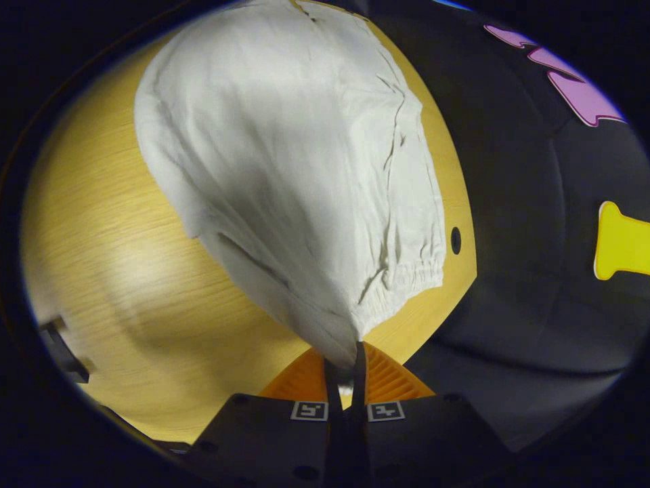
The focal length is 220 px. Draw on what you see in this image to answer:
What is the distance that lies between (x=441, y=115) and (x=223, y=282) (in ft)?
1.790

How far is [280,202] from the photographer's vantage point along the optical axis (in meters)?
0.145

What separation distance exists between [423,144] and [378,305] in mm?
273

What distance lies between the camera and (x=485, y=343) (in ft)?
1.365

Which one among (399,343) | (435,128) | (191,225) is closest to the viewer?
(191,225)

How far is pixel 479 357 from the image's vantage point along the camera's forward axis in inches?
15.63

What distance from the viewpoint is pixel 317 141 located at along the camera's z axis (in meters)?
0.167

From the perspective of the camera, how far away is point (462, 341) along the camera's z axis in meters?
0.475

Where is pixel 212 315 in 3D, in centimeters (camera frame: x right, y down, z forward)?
(-7.6, 5.3, 12.4)

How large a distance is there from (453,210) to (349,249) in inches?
10.85

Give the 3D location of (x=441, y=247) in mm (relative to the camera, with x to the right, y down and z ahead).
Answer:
(162, 5, 272)

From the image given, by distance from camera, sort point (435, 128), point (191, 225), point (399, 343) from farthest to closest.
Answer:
point (435, 128) > point (399, 343) > point (191, 225)

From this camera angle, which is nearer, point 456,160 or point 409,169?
point 409,169

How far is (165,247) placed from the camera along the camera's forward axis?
111 mm

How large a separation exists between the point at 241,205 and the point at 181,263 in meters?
0.058

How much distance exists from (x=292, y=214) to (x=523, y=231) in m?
0.458

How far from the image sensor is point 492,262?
0.398 metres

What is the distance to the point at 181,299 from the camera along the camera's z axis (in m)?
0.115

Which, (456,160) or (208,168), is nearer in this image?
(208,168)

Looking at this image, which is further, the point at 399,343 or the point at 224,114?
the point at 399,343

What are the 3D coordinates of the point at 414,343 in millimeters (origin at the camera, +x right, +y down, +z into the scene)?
(123, 159, 254)

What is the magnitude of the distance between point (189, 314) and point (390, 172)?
9.49 inches

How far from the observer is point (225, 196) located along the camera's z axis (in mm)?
123
